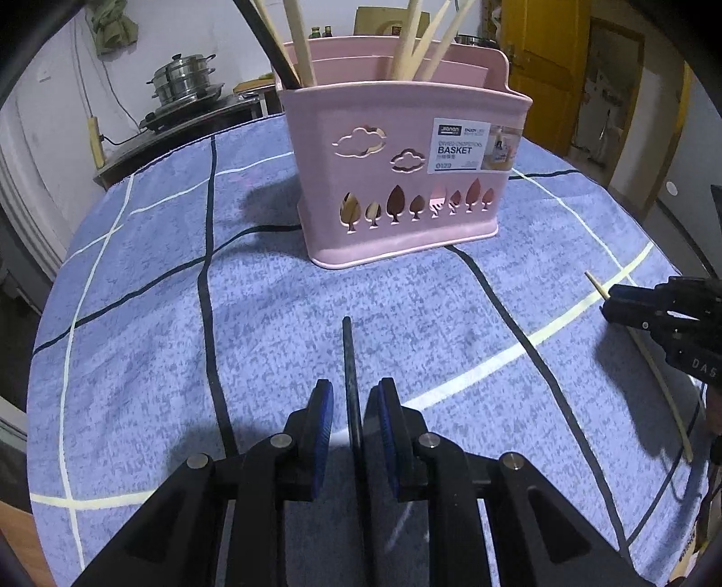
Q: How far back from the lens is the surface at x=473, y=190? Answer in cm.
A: It's about 15.4 cm away.
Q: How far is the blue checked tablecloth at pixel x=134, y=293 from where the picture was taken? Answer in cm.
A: Somewhere near 16.6 cm.
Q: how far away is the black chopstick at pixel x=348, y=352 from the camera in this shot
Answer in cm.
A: About 13.7 cm.
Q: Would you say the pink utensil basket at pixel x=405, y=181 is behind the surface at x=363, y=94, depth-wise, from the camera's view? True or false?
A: True
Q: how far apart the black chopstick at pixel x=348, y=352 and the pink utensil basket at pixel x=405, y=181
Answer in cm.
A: Roughly 9.7 cm.
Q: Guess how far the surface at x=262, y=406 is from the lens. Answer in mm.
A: Its depth is about 121 mm.
